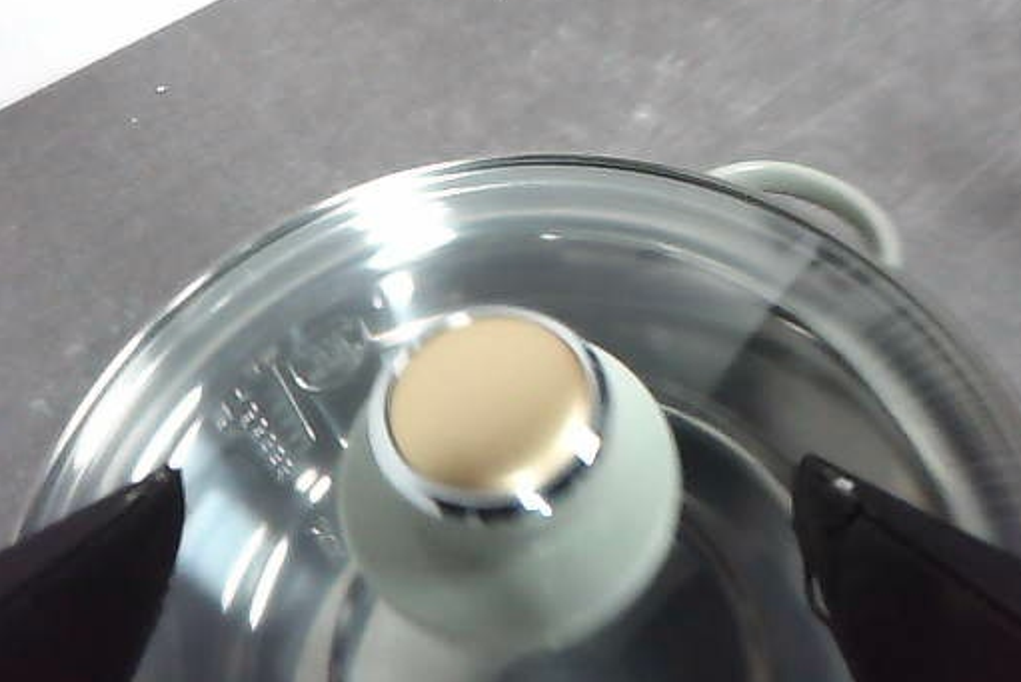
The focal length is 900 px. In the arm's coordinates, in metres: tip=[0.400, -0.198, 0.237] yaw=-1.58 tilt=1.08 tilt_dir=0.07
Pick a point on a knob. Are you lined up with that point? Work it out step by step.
Knob: pixel (504, 479)
Where the gripper would land if lowered straight down: (528, 627)
Gap right in the picture ~ -0.001 m
Gap up in the picture ~ 0.018 m
Picture right, in the arm's axes = (cos(yaw), sin(yaw)) = (cos(-1.58), sin(-1.58)) = (-0.009, -1.000)
Picture up, in the arm's axes = (-sin(yaw), cos(yaw)) = (1.000, -0.009)
Move = gap right * picture right + gap up * picture up = -0.001 * (-0.009, -1.000) + 0.018 * (1.000, -0.009) = (0.018, 0.001) m
New position = tip + move = (0.400, -0.198) + (0.018, 0.001) = (0.418, -0.197) m
Distance to move = sqrt(0.018**2 + 0.001**2) = 0.018 m
Lined up (within 0.02 m)? 0.018 < 0.02, so yes
